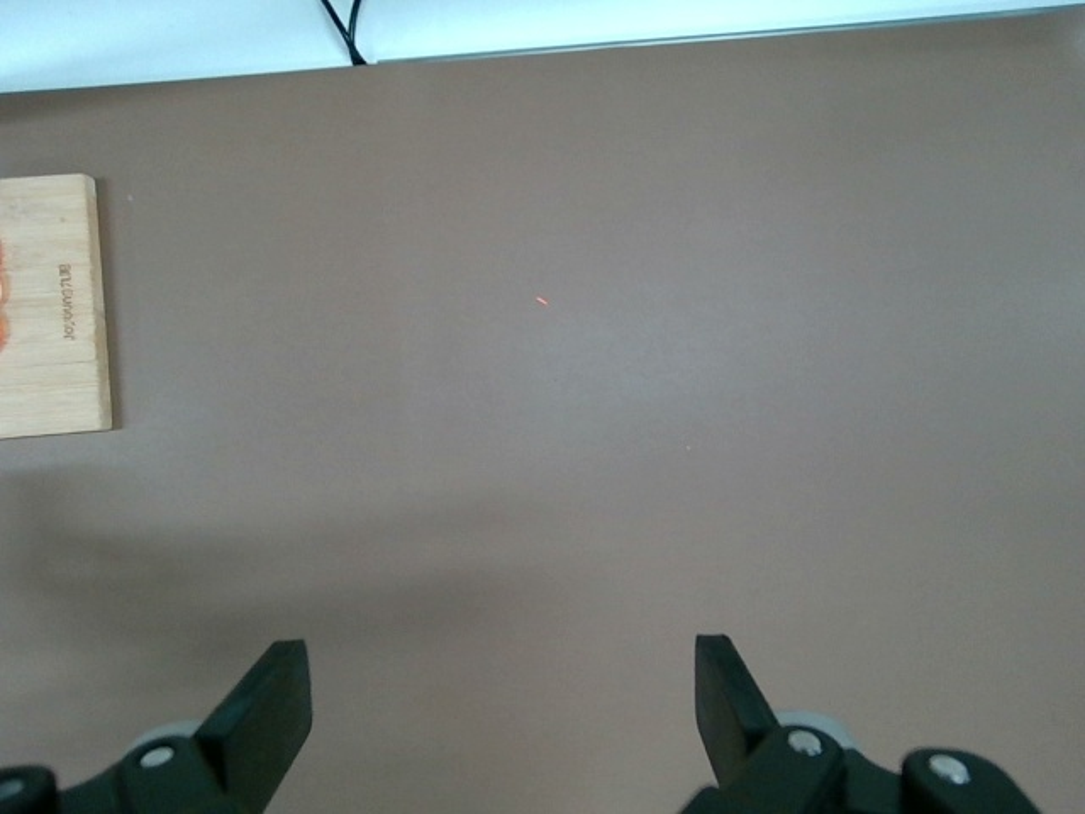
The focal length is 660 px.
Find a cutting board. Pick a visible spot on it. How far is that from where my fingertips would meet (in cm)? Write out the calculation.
Where the fingertips would meet: at (503, 648), depth ~ 16.4 cm
Cutting board: at (55, 365), depth ~ 59.5 cm
Ahead = object depth - fingertip depth = 59.5 - 16.4 = 43.1 cm
Right of the fingertips ~ -44.0 cm
Down from the fingertips ~ -10.0 cm
Distance = sqrt(ahead**2 + right**2 + down**2) = sqrt(43.1**2 + (-44.0)**2 + (-10.0)**2) = 62.4 cm
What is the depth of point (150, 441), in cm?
61.4
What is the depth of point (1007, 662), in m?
0.619
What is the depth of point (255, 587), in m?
0.614
